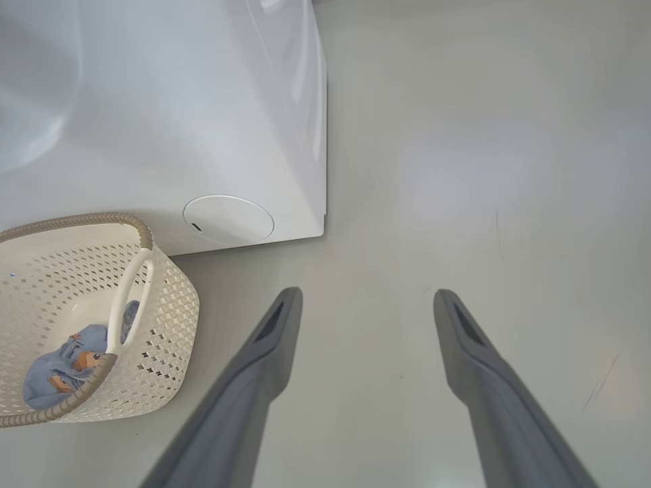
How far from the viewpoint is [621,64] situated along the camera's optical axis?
18.78 inches

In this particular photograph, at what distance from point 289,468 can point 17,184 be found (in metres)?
0.396

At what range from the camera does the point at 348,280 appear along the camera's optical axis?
411 mm

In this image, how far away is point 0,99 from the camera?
0.287 meters

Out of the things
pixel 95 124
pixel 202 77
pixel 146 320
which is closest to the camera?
pixel 202 77

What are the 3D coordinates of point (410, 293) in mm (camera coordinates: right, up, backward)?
(98, -57, -380)

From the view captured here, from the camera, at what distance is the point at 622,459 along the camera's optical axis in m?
0.251

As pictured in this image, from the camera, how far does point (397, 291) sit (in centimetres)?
38.6

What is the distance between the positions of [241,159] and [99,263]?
0.904 ft

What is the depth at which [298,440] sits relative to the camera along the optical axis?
0.335 meters

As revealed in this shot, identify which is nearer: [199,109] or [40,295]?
[199,109]

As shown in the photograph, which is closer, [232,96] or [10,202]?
[232,96]

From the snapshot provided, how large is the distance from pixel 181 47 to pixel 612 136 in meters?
0.522

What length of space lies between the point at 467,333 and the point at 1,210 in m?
0.515

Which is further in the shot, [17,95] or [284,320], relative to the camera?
[17,95]

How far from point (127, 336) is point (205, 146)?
192 millimetres

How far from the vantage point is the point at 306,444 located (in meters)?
0.331

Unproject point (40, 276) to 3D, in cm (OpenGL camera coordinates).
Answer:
(-37.4, -4.2, -46.3)

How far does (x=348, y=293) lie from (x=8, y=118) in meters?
0.363

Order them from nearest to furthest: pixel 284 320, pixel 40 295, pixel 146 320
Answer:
pixel 284 320
pixel 146 320
pixel 40 295

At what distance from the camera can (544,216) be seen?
1.258 ft

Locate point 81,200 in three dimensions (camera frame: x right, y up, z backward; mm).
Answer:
(-262, 47, -379)

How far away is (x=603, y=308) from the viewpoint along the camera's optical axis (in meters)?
0.315
